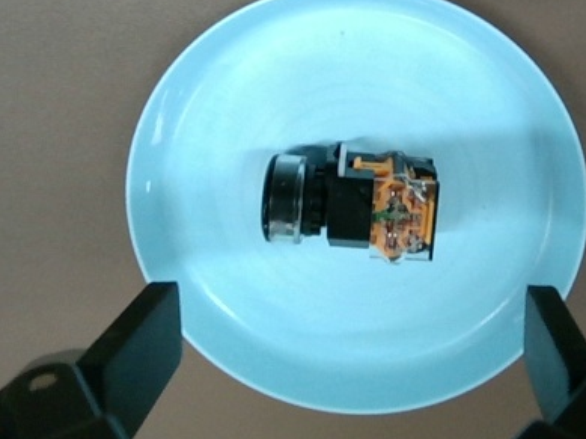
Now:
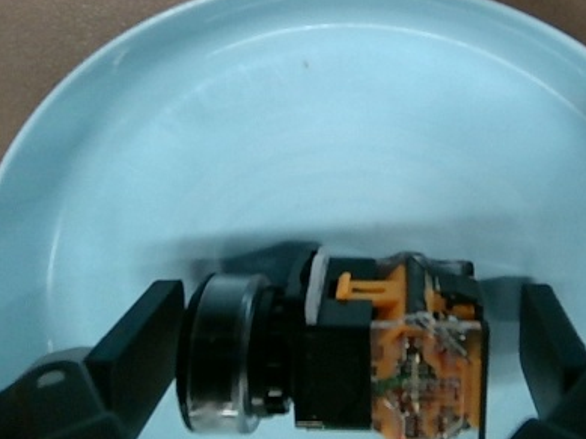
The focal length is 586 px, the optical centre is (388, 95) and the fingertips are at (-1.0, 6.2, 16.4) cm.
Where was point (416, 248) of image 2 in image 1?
[399, 148]
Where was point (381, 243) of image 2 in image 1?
[379, 144]
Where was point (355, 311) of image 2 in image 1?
[364, 173]
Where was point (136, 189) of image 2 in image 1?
[231, 102]
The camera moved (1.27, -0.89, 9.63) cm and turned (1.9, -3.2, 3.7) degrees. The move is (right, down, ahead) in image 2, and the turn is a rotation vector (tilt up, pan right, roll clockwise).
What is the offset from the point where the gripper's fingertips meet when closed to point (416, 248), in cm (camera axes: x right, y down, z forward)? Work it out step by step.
Match in image 1: (399, 148)
Lens distortion: small
With the camera's turn undone = (399, 148) rotated by (-1.9, 3.2, -3.7) degrees = (436, 166)
Disparity in y = 166 - 248 = -82 px
Pixels from centre = 166 - 95 = 71 px
Depth = (focal length · move down - pixels from centre · move ahead) / disparity = (586 · (-0.89) - 71 · 9.63) / (-82) = (-521.54 - 683.73) / (-82) = -1205.27 / (-82) = 14.7 cm
Right of the camera = (x - centre x) · depth / focal length = (416 - 388) · 14.7 / 586 = 0.7 cm
Down from the camera = (y - centre y) · depth / focal length = (248 - 95) · 14.7 / 586 = 3.8 cm
From the fingertips = (right, down, depth) - fingertips = (0.7, 3.8, 14.7) - (-1.0, 6.2, 16.4) = (1.7, -2.4, -1.7) cm
Between the fingers? no
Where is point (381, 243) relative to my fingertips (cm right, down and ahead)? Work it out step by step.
Match in image 1: (379, 144)
Lens distortion: small
With the camera's turn undone = (379, 144) rotated by (-1.9, 3.2, -3.7) degrees = (416, 163)
Disparity in y = 163 - 243 = -80 px
Pixels from centre = 163 - 95 = 68 px
Depth = (focal length · move down - pixels from centre · move ahead) / disparity = (586 · (-0.89) - 68 · 9.63) / (-80) = (-521.54 - 654.84) / (-80) = -1176.38 / (-80) = 14.7 cm
Right of the camera = (x - centre x) · depth / focal length = (381 - 388) · 14.7 / 586 = -0.2 cm
Down from the camera = (y - centre y) · depth / focal length = (243 - 95) · 14.7 / 586 = 3.7 cm
From the fingertips = (right, down, depth) - fingertips = (-0.2, 3.7, 14.7) - (-1.0, 6.2, 16.4) = (0.8, -2.5, -1.7) cm
Between the fingers? no
